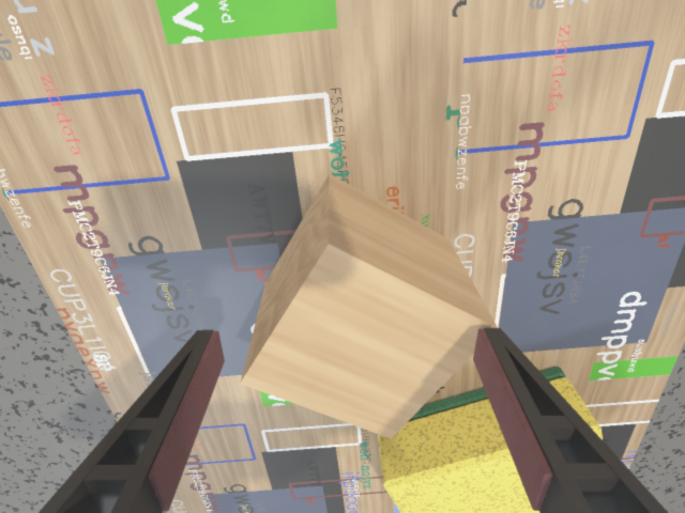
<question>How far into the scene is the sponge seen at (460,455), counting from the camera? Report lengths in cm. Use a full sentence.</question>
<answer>In this image, the depth of the sponge seen at (460,455) is roughly 17.3 centimeters.</answer>
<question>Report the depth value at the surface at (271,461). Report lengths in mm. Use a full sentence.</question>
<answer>The estimated depth of the surface at (271,461) from the camera is 222 millimeters.</answer>
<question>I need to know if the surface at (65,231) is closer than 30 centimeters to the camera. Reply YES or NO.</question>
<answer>YES.</answer>
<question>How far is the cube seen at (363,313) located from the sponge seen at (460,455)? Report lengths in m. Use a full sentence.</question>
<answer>distance from the cube seen at (363,313) to the sponge seen at (460,455) is roughly 0.106 meters</answer>
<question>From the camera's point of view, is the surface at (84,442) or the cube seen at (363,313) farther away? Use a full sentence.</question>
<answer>Comparing how far the cube seen at (363,313) and the surface at (84,442) are from the camera, the farther is the surface at (84,442).</answer>
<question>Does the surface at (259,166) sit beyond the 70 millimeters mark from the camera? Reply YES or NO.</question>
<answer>YES.</answer>
